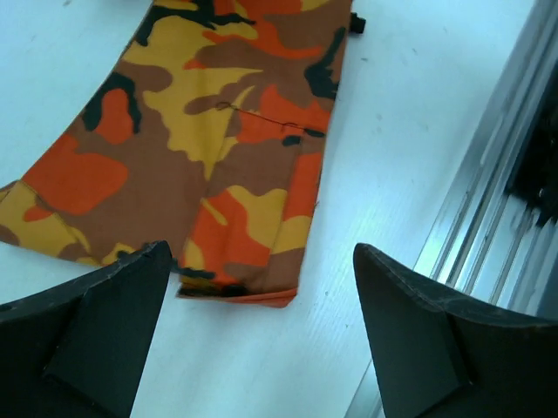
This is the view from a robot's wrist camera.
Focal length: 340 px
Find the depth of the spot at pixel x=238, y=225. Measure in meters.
0.31m

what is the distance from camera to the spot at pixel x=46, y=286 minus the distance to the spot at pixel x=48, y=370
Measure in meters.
0.26m

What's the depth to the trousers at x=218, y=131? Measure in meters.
0.33m

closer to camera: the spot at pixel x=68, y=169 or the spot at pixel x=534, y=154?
the spot at pixel x=68, y=169

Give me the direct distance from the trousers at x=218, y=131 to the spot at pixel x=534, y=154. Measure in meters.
0.34m

